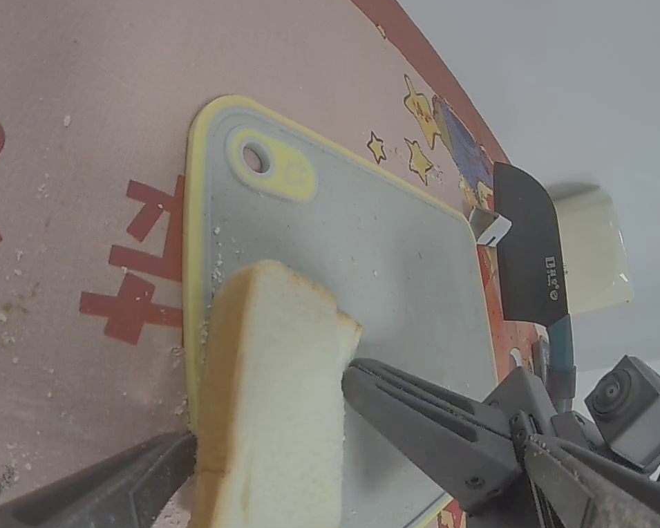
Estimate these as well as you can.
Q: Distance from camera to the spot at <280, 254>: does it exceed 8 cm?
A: yes
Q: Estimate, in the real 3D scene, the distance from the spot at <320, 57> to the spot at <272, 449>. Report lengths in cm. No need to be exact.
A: 20 cm
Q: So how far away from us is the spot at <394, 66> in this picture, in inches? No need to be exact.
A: 11 in
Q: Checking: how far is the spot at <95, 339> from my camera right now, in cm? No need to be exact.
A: 8 cm
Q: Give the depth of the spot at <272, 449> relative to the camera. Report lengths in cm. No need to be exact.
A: 9 cm
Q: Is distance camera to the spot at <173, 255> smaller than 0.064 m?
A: no
